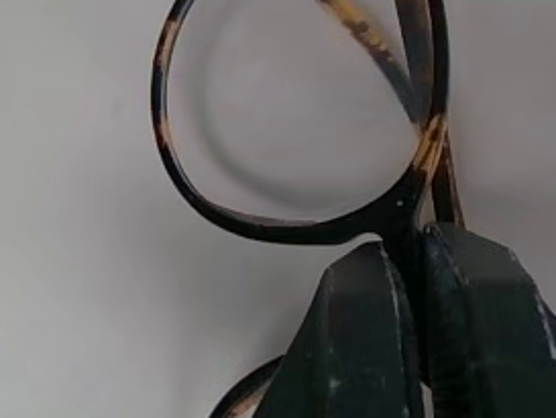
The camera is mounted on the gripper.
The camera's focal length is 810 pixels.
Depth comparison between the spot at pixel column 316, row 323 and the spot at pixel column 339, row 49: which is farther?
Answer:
From the camera's viewpoint, the farther of the spot at pixel column 316, row 323 and the spot at pixel column 339, row 49 is the spot at pixel column 339, row 49.
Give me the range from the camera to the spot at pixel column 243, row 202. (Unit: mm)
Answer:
The distance between the camera and the spot at pixel column 243, row 202 comes out to 124 millimetres.
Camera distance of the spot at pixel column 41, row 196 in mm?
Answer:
The depth of the spot at pixel column 41, row 196 is 127 millimetres.
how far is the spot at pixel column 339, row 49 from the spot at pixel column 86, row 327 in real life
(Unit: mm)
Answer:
The estimated distance from the spot at pixel column 339, row 49 to the spot at pixel column 86, row 327 is 57 millimetres.
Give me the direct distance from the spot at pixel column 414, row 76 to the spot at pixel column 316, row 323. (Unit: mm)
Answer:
Going straight from the spot at pixel column 414, row 76 to the spot at pixel column 316, row 323 covers 58 millimetres.
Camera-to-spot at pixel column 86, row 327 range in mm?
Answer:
Seen from the camera, the spot at pixel column 86, row 327 lies at a depth of 122 millimetres.
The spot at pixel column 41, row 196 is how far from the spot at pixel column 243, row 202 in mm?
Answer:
The 3D distance between the spot at pixel column 243, row 202 and the spot at pixel column 41, row 196 comes to 31 millimetres.
